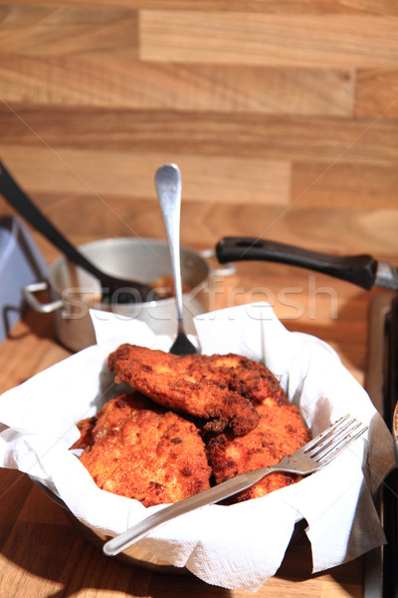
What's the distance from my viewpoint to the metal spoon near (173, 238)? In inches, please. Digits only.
30.8
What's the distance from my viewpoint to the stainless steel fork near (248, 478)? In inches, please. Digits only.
25.1
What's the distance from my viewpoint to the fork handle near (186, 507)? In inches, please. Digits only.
24.0
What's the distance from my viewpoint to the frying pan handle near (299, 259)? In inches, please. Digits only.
31.9
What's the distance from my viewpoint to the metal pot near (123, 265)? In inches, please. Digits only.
38.7
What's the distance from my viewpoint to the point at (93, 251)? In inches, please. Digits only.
38.1
